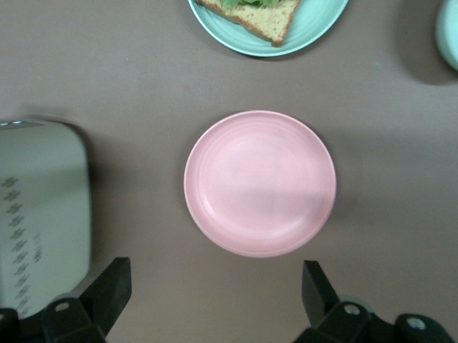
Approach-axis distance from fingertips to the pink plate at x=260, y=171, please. ~0.242 m
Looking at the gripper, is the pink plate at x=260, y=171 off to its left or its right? right
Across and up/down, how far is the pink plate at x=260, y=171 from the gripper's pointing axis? 0.044 m to the right; 0.033 m up
